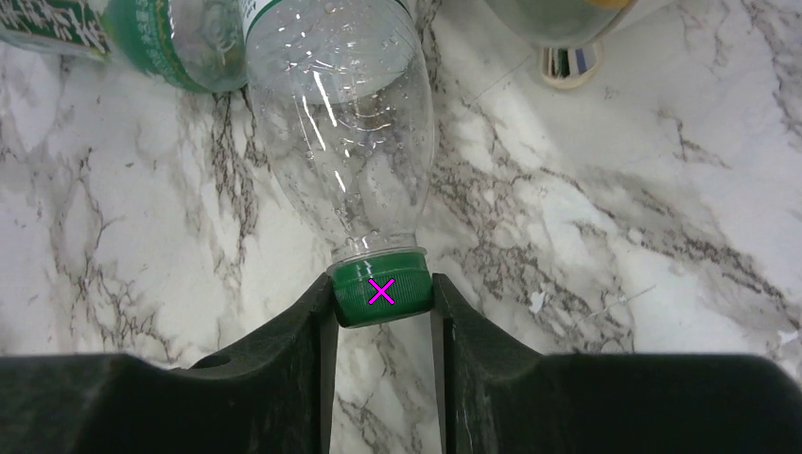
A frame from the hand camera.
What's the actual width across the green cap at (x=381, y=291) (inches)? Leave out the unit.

0.8

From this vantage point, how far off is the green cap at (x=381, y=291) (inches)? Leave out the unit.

4.7

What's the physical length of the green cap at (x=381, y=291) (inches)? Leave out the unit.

1.1

